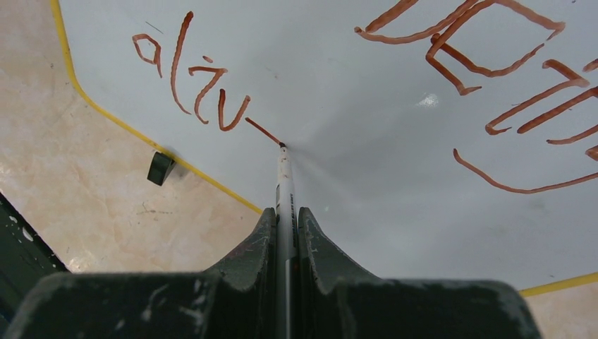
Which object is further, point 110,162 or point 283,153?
point 110,162

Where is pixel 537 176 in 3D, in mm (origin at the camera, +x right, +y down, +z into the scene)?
(112, 2, 142)

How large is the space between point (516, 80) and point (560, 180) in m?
0.058

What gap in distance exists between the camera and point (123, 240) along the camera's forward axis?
0.278 m

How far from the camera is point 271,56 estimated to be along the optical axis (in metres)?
0.149

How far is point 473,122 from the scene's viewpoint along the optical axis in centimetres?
13.5

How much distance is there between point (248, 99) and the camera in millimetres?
173

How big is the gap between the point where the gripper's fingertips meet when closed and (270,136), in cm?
5.9

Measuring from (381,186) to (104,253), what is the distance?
25.6 centimetres

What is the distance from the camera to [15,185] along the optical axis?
27.0 centimetres

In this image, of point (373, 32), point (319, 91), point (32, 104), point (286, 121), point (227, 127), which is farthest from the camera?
point (32, 104)

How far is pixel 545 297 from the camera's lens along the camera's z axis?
0.982 feet

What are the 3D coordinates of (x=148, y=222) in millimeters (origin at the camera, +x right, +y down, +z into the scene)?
(-138, 46, 278)

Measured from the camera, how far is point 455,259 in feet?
0.667

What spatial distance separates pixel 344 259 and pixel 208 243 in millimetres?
224

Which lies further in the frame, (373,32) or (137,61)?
(137,61)

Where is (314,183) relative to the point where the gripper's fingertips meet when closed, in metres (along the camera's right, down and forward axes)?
(0.014, -0.012, 0.054)

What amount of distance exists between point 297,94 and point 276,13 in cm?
4.0

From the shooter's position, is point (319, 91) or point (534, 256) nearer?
point (319, 91)

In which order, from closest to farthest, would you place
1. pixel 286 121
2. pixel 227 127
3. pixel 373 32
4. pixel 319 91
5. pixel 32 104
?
pixel 373 32 → pixel 319 91 → pixel 286 121 → pixel 227 127 → pixel 32 104

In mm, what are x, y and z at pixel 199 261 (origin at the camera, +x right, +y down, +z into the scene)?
(-93, 83, 282)

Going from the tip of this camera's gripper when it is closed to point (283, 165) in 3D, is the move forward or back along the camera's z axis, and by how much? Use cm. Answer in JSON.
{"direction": "forward", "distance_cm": 2.1}

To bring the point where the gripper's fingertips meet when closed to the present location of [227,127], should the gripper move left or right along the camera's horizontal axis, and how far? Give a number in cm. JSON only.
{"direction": "left", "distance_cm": 4.2}

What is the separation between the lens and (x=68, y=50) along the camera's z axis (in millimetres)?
202

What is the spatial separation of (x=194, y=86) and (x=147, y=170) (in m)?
0.129

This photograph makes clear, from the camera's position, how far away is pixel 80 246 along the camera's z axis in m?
0.277
